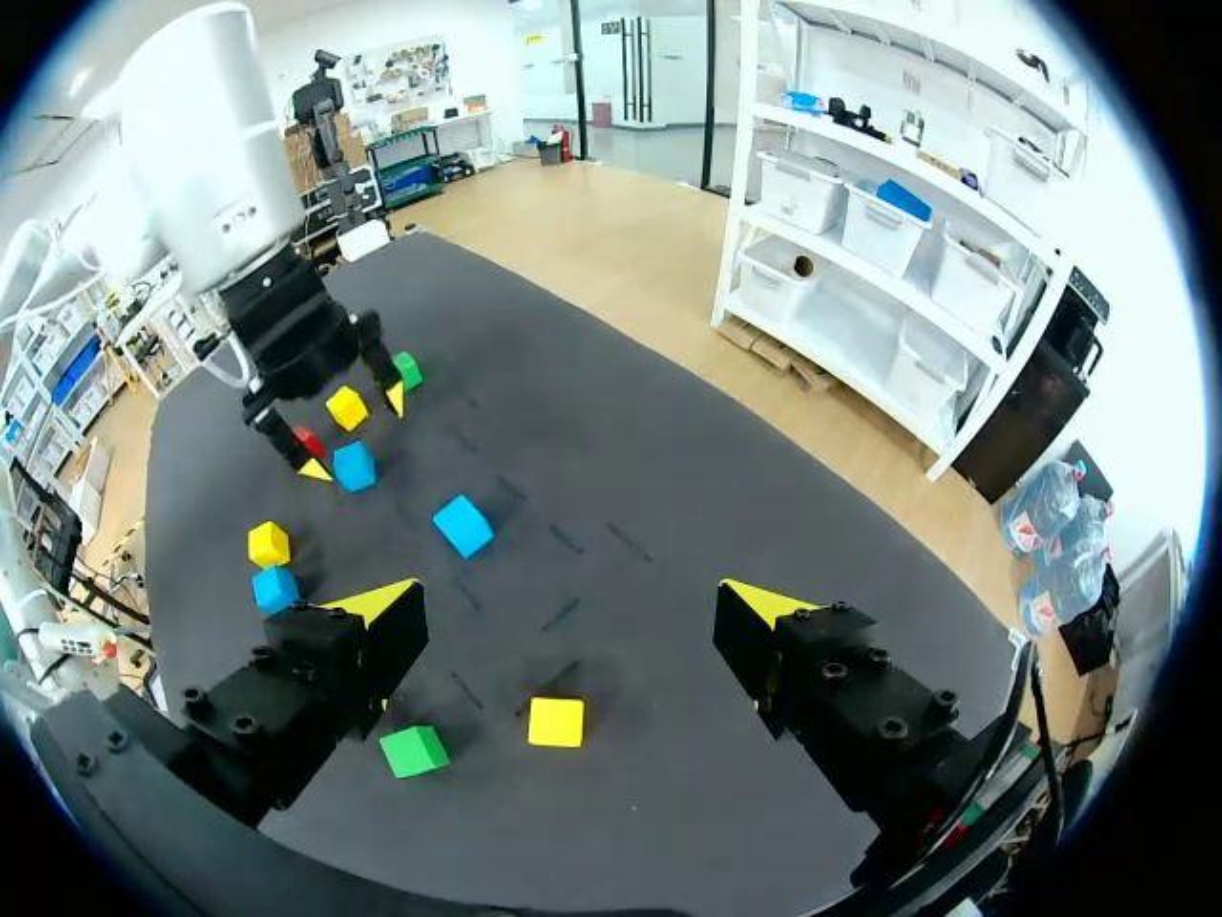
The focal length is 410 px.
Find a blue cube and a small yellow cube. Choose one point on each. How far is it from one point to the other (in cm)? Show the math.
Blue cube: pixel (464, 526), depth ≈ 28.0 cm
Small yellow cube: pixel (270, 543), depth ≈ 26.6 cm
Difference across the image ≈ 19.1 cm
Depth difference = 28.0 - 26.6 = 1.4 cm
Distance = √(difference across the image² + depth difference²) = √(19.1² + 1.4²) = 19.2 cm
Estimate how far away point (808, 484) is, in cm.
31.8
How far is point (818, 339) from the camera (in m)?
1.273
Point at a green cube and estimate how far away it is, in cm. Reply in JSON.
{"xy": [413, 753], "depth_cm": 17.7}
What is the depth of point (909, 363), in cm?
99.0
